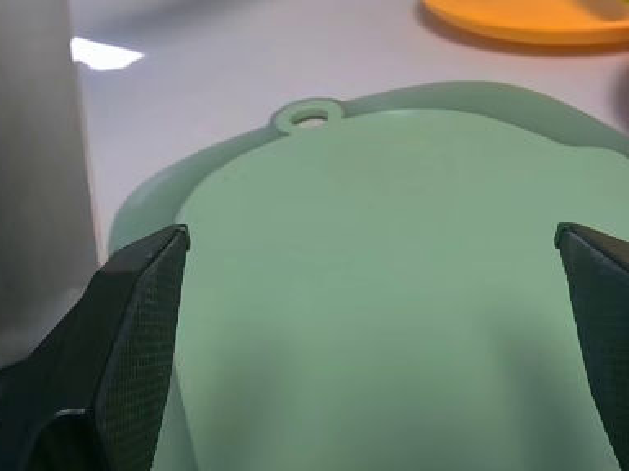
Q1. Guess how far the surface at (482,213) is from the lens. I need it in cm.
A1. Its depth is about 23.8 cm.

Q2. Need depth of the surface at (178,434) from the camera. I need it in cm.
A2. Approximately 18.0 cm.

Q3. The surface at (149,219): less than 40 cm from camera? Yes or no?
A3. yes

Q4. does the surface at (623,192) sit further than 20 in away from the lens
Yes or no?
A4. no

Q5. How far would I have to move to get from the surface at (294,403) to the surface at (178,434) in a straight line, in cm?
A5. Just about 3.3 cm.

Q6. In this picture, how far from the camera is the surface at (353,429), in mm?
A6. 172 mm from the camera.

